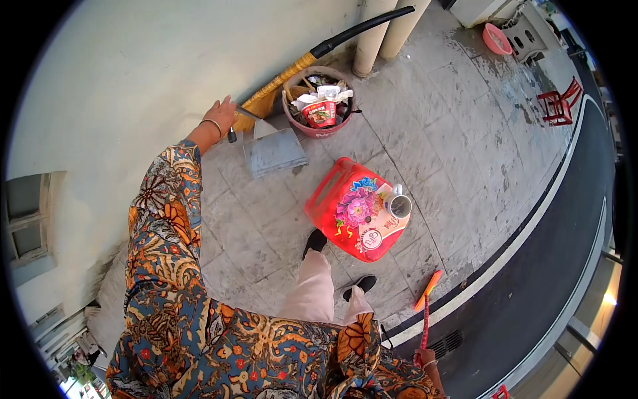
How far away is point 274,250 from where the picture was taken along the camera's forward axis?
4.046 ft

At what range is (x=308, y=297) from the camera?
0.596 meters

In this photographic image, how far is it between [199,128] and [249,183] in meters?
0.809

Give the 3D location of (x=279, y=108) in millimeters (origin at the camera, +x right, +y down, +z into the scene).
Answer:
(-207, -534, 982)

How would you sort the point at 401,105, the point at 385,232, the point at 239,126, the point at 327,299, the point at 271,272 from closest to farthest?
1. the point at 327,299
2. the point at 385,232
3. the point at 239,126
4. the point at 401,105
5. the point at 271,272

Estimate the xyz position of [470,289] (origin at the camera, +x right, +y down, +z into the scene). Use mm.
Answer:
(1380, 731, 1364)

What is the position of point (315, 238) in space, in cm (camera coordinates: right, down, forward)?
(-1.9, 17.6, 120.5)

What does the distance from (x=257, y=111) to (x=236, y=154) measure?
35.1 cm

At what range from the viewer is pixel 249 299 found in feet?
4.340

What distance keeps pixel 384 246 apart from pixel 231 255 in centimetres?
99.7

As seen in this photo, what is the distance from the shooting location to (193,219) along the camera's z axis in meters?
0.273

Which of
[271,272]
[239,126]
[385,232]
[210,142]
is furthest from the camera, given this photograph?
[271,272]

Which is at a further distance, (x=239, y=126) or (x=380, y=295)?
(x=380, y=295)

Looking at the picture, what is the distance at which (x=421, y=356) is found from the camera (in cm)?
46.7

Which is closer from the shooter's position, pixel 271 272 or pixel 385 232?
pixel 385 232

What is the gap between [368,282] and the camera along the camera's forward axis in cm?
122.3

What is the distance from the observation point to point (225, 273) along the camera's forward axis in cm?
127.5

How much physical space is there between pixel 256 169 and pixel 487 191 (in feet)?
5.430

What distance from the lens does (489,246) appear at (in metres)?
1.240

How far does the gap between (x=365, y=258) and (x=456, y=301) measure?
138.7 centimetres

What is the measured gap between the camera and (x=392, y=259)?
49.25 inches

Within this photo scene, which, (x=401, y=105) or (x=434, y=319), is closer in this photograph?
(x=401, y=105)

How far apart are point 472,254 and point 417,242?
1.908ft
